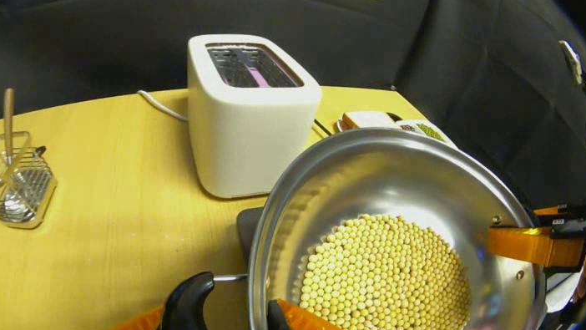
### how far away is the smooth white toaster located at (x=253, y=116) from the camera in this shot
256mm

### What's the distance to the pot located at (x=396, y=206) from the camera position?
244mm

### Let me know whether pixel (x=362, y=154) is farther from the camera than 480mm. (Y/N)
N

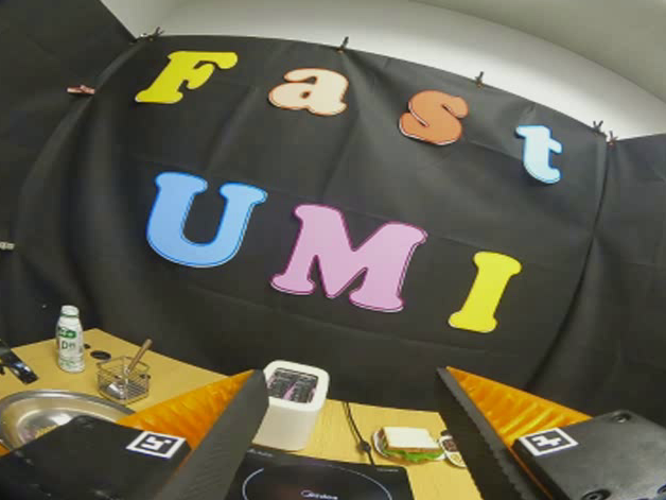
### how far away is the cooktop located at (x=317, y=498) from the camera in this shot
309mm

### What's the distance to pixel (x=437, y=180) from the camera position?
791mm

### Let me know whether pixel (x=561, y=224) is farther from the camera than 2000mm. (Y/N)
N

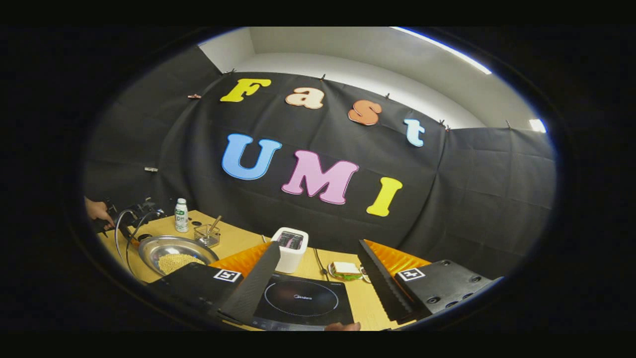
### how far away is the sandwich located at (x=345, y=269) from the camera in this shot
496mm

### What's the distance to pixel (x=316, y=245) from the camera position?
816mm

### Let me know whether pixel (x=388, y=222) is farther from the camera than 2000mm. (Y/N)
N

